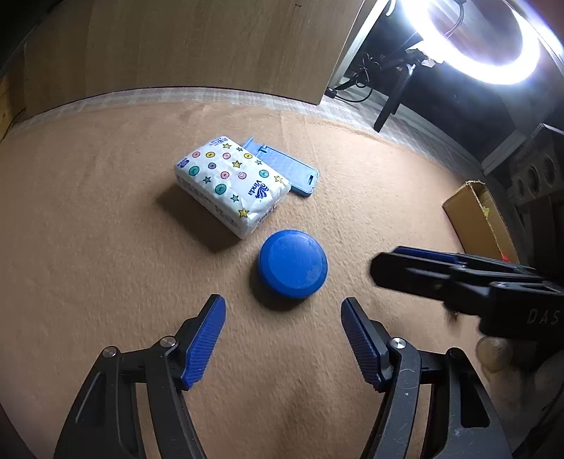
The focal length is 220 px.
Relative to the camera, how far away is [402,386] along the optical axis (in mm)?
50

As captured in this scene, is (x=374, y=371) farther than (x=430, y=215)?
No

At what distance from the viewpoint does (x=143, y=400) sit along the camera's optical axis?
86 millimetres

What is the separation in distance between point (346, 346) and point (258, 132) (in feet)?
0.736

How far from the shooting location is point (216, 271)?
0.462 feet

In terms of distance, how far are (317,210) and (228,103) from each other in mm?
178

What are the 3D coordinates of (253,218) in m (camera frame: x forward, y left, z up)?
(0.139, 0.019, 0.014)

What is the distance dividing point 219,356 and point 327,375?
76mm

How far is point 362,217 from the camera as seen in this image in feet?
0.677

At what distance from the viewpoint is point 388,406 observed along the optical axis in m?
0.044

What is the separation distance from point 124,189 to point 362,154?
27.6 centimetres

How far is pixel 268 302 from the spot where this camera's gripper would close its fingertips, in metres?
0.017

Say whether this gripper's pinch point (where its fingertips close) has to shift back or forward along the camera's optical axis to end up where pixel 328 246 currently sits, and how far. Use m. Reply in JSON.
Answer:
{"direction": "forward", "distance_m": 0.047}

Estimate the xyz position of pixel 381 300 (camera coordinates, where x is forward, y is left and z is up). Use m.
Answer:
(0.171, -0.086, -0.052)

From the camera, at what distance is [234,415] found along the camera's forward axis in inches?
4.00

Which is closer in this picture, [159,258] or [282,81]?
[159,258]

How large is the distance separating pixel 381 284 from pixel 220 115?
23.4 centimetres

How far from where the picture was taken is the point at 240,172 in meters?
0.147

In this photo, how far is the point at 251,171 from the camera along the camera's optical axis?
0.494ft

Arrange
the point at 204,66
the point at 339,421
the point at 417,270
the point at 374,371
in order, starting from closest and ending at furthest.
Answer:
the point at 374,371 < the point at 417,270 < the point at 339,421 < the point at 204,66

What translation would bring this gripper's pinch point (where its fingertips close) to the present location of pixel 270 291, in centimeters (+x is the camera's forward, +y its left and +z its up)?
(1.6, 0.8, 0.0)

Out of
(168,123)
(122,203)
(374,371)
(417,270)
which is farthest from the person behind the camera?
(168,123)

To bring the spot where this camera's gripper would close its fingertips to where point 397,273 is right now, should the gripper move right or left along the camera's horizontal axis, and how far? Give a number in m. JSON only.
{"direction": "right", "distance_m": 0.059}

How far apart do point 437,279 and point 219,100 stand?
296 millimetres

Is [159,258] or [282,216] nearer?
[159,258]

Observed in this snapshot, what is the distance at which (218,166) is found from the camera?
143 millimetres

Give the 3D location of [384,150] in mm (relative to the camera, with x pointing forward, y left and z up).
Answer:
(291, -159, 140)
